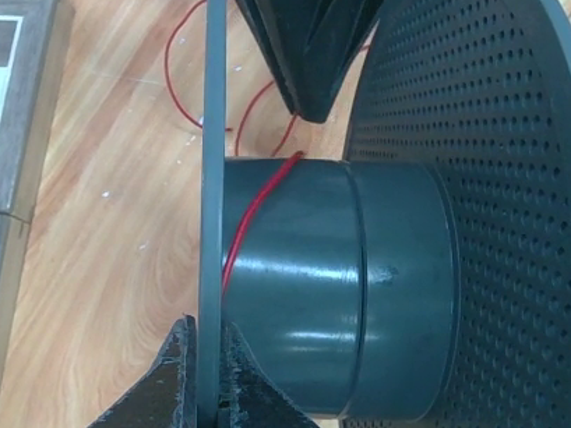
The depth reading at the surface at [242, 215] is 15.5 centimetres.
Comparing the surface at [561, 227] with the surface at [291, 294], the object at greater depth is the surface at [291, 294].
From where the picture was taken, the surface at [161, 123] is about 35.6 centimetres away.
